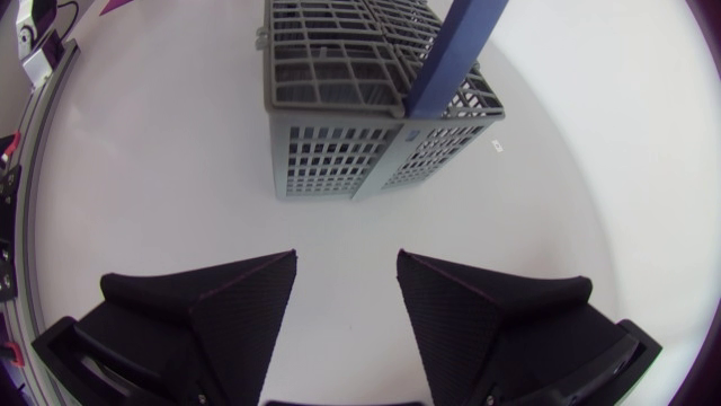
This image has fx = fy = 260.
Compute the norm of the vector from the spot at pixel (446, 268) to the basket seen at (361, 114). Roughly is fine. Answer in a sentence.
=> The straight-line distance between the spot at pixel (446, 268) and the basket seen at (361, 114) is 8 centimeters.
Which is nearest the camera out of the spot at pixel (438, 389) and the basket seen at (361, 114)? Answer in a sentence.
=> Of the spot at pixel (438, 389) and the basket seen at (361, 114), the shallower in depth is the spot at pixel (438, 389).
Quick check: how far is the spot at pixel (217, 49) from the spot at pixel (438, 389)? Roughly is fine. Answer in a sentence.
=> The estimated distance from the spot at pixel (438, 389) to the spot at pixel (217, 49) is 38 centimeters.
Which has the larger depth value, the spot at pixel (446, 268) or the spot at pixel (249, 18)? Answer in a sentence.
=> Comparing how far the spot at pixel (446, 268) and the spot at pixel (249, 18) are from the camera, the farther is the spot at pixel (249, 18).
Which sits further from the lens, the spot at pixel (447, 21) or the spot at pixel (241, 115)? Answer in a sentence.
=> Measured from the camera, the farther of the spot at pixel (241, 115) and the spot at pixel (447, 21) is the spot at pixel (241, 115).
Relative to the camera, is the spot at pixel (217, 49) nearer than the spot at pixel (368, 71)?
=> No
Straight-line distance, the spot at pixel (447, 21) to the spot at pixel (368, 71)? Roughly is fine. Answer in a sentence.
=> The vector from the spot at pixel (447, 21) to the spot at pixel (368, 71) has a length of 6 centimeters.
